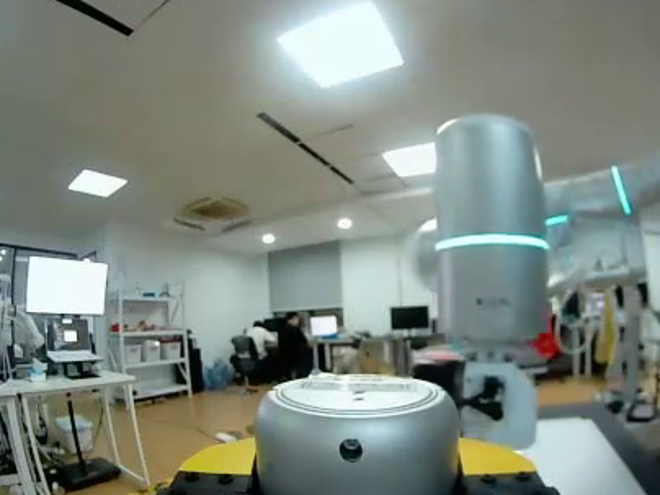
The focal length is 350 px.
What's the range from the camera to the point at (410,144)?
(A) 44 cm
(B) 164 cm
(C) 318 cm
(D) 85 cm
C

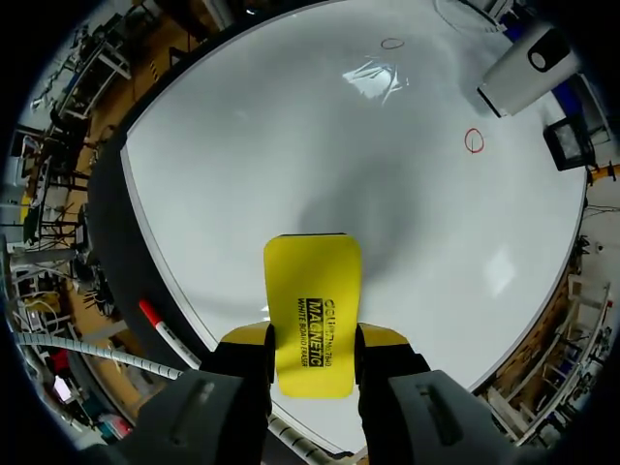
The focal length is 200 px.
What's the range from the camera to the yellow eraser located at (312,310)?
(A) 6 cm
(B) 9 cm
B

